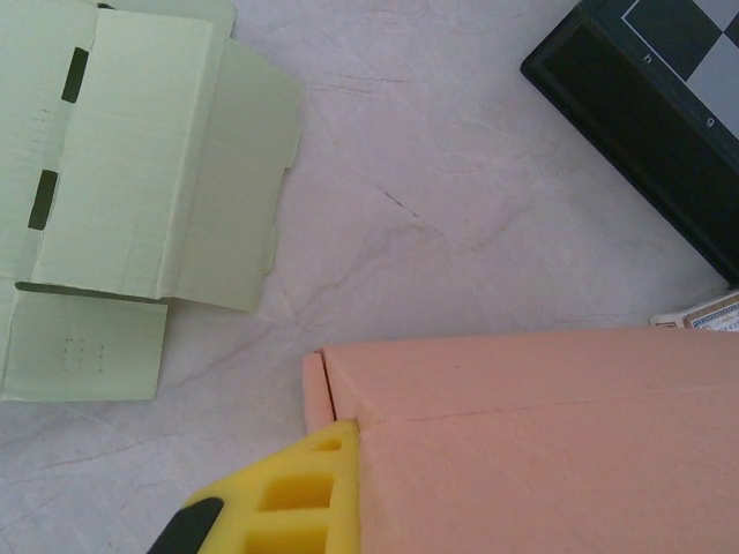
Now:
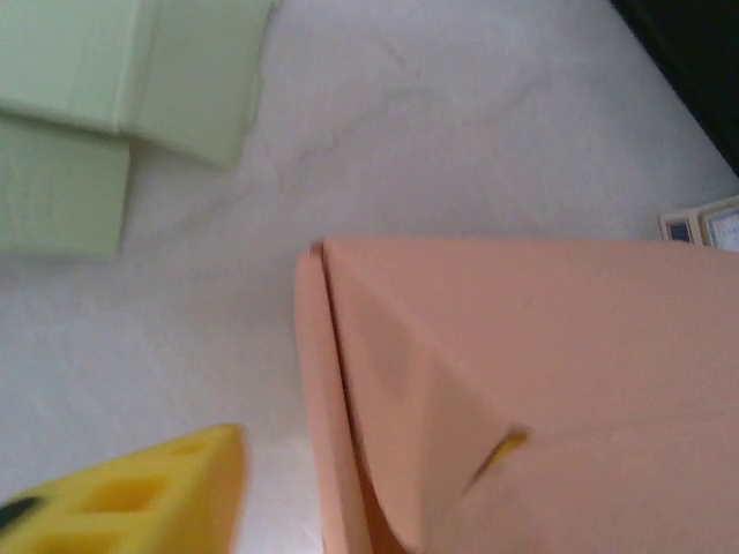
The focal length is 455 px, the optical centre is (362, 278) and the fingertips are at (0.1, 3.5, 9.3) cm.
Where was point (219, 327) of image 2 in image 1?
[244, 453]
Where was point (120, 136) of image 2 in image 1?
[161, 300]
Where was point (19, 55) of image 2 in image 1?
[80, 246]
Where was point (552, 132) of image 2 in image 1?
[539, 250]
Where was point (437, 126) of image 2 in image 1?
[434, 255]
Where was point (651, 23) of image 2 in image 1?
[619, 148]
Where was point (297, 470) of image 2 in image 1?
out of view
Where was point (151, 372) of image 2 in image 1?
[183, 499]
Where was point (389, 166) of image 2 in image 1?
[393, 295]
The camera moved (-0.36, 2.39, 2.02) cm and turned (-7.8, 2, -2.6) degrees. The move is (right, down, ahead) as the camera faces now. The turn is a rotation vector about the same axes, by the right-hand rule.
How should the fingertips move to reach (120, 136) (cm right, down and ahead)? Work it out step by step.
In image 1: (161, 300)
Lens distortion: small
Without the rotation = (161, 300) rotated by (7.8, -2, 2.6) degrees = (141, 228)
Parallax in y = 228 − 136 = 92 px
Pixels from centre = 228 − 278 = -50 px
Depth = (focal length × move down − pixels from centre × move ahead) ÷ parallax = (455 × 2.39 − (-50) × 2.02) ÷ 92 = (1087.45 − (-101)) ÷ 92 = 1188.45 ÷ 92 = 12.9 cm
Right of the camera = (x − centre x) × depth ÷ focal length = (120 − 362) × 12.9 ÷ 455 = -6.9 cm
Down from the camera = (y − centre y) × depth ÷ focal length = (136 − 278) × 12.9 ÷ 455 = -4.0 cm
Offset = (right, down, depth) − fingertips = (-6.9, -4.0, 12.9) − (0.1, 3.5, 9.3) = (-7.0, -7.5, 3.6) cm
Between the fingers? no
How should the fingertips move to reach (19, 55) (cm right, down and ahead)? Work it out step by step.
In image 1: (80, 246)
Lens distortion: small
Without the rotation = (80, 246) rotated by (7.8, -2, 2.6) degrees = (54, 167)
Parallax in y = 167 − 55 = 112 px
Pixels from centre = 167 − 278 = -111 px
Depth = (focal length × move down − pixels from centre × move ahead) ÷ parallax = (455 × 2.39 − (-111) × 2.02) ÷ 112 = (1087.45 − (-224.22)) ÷ 112 = 1311.67 ÷ 112 = 11.7 cm
Right of the camera ≈ -9.0 cm
Down from the camera ≈ -5.8 cm
Offset = (right, down, depth) − fingertips = (-9.0, -5.8, 11.7) − (0.1, 3.5, 9.3) = (-9.1, -9.3, 2.4) cm
Between the fingers? no
